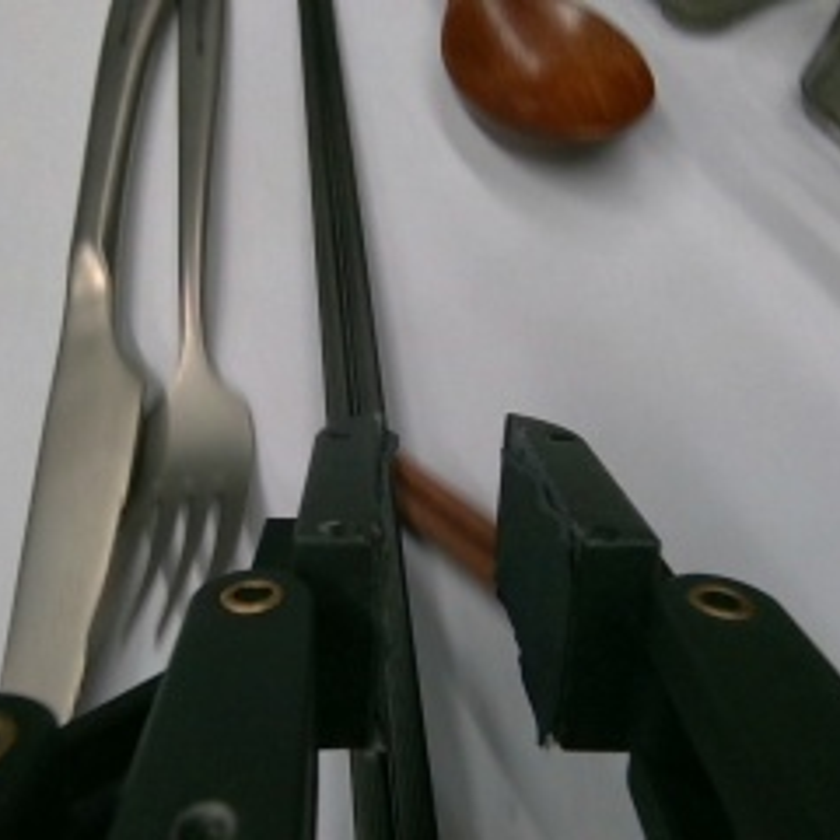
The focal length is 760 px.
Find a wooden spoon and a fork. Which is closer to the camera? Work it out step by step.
Wooden spoon: pixel (551, 71), depth ≈ 16.5 cm
Fork: pixel (194, 481), depth ≈ 14.3 cm
Compare the depths: 14.3 < 16.5
Answer: fork
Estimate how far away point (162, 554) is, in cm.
13.7
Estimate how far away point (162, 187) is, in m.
0.18
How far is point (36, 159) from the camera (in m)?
0.19
